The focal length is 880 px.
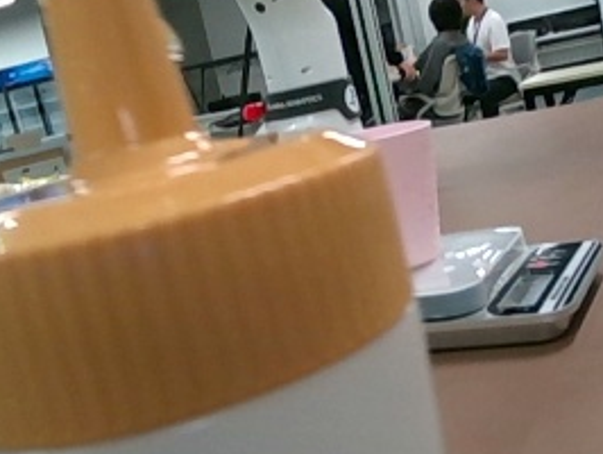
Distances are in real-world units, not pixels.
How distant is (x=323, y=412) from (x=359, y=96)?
1217mm

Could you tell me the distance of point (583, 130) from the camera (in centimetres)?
125.2

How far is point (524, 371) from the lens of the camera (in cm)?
43.1

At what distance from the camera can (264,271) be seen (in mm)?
77

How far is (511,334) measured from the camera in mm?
463

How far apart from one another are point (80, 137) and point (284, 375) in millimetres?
35

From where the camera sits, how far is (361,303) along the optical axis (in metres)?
0.08

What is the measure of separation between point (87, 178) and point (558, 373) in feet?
1.20

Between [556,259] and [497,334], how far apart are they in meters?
0.10

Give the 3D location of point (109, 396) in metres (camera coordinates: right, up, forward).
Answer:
(-0.016, -0.014, 0.076)

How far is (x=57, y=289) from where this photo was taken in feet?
0.24

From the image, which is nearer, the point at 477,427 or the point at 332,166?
the point at 332,166

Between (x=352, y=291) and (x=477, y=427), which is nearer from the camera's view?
(x=352, y=291)

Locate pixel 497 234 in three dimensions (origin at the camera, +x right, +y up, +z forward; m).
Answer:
(0.133, -0.005, 0.584)

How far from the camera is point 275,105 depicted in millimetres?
1166

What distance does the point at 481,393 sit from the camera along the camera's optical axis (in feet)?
1.37

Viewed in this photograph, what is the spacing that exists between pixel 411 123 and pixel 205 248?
1.579 feet

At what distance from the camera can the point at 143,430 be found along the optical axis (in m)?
0.08

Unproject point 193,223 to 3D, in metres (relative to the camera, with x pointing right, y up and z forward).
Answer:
(-0.009, 0.000, 0.074)
